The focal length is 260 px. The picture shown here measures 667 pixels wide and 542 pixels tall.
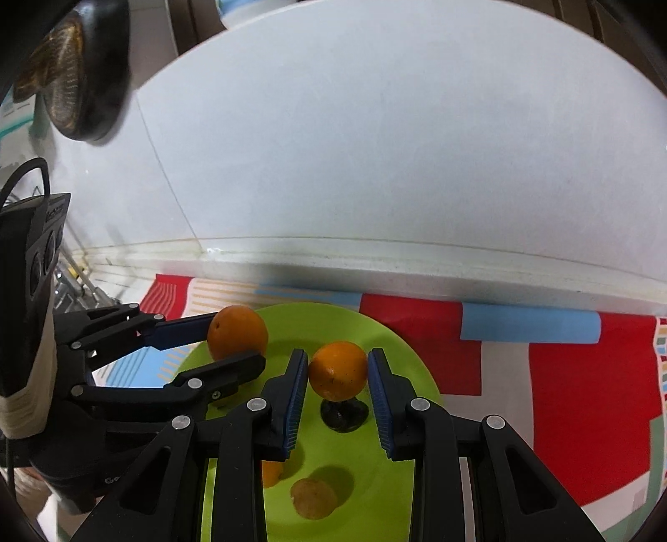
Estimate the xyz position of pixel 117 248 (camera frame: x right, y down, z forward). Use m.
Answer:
(-0.381, -0.067, 0.321)

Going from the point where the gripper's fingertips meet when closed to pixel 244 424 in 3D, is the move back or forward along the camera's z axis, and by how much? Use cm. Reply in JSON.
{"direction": "back", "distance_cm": 6.3}

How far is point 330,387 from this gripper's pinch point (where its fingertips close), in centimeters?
1.9

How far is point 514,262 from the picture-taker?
168mm

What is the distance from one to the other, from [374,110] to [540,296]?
0.190 meters

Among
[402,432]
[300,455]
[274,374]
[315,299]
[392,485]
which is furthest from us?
[315,299]

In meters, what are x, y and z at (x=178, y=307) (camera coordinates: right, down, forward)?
(-0.186, 0.024, 0.260)

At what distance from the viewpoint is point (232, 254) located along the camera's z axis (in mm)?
246

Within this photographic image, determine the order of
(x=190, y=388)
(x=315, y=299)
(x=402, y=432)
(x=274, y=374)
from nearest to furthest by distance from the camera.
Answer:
1. (x=402, y=432)
2. (x=190, y=388)
3. (x=274, y=374)
4. (x=315, y=299)

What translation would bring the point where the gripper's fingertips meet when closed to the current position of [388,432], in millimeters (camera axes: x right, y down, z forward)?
(15, 10, -58)

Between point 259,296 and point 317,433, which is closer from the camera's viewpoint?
point 317,433

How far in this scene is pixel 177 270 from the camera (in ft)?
0.914

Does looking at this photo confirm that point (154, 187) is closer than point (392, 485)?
No

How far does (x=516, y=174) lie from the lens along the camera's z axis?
0.404 ft

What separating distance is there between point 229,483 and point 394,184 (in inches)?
6.85

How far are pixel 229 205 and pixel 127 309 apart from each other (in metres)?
0.125

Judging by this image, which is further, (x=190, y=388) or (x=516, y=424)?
(x=516, y=424)

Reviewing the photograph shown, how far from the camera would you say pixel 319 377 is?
0.379ft

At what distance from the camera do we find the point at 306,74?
0.114 meters

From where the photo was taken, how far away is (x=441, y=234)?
176 mm

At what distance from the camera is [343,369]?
11.4cm

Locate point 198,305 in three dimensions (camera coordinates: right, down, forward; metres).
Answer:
(-0.153, 0.020, 0.253)

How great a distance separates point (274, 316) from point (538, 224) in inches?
8.78

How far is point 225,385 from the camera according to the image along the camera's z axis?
111mm

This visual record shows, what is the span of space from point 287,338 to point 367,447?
0.104 metres

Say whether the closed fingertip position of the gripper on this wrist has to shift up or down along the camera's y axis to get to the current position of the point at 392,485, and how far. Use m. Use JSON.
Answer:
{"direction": "down", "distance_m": 0.081}

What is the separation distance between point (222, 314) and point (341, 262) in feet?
0.346
